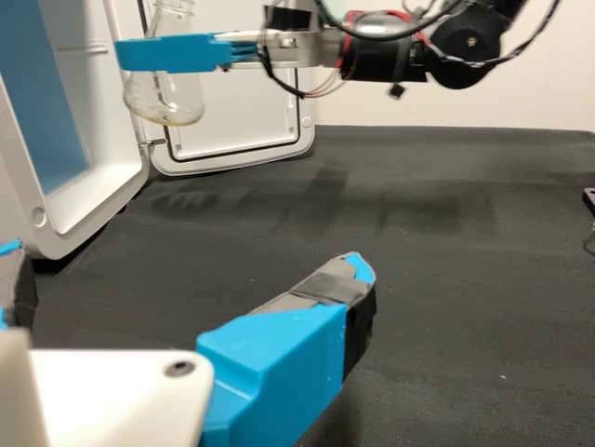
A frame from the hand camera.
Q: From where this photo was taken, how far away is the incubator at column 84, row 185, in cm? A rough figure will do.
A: 55 cm
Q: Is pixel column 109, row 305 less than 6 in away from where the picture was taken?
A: no
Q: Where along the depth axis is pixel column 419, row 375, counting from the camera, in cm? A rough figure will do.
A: 28 cm
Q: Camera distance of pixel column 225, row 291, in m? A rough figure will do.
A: 0.37 m
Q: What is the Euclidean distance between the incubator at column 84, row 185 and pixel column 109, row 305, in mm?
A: 253 mm
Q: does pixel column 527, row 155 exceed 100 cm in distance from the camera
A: no
